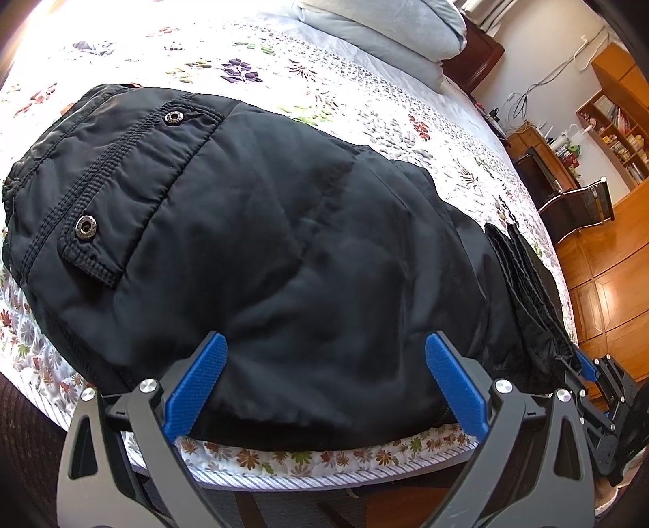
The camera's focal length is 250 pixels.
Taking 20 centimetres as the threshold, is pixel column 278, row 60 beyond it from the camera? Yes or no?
Yes.
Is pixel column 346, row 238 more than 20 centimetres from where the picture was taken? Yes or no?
No.
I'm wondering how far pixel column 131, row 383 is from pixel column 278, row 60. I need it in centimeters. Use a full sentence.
Pixel column 278, row 60 and pixel column 131, row 383 sit about 52.6 centimetres from each other.
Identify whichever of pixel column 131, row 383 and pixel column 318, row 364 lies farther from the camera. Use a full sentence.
Comparing how far pixel column 131, row 383 and pixel column 318, row 364 are from the camera, the farther is pixel column 318, row 364.
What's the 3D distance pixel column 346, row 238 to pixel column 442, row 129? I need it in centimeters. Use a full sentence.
The straight-line distance between pixel column 346, row 238 and pixel column 442, row 129 is 62.5 centimetres.
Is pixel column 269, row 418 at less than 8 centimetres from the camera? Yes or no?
No.
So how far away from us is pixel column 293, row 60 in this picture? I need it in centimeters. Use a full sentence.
Relative to the camera, pixel column 293, row 60 sits at a depth of 37.9 centimetres.
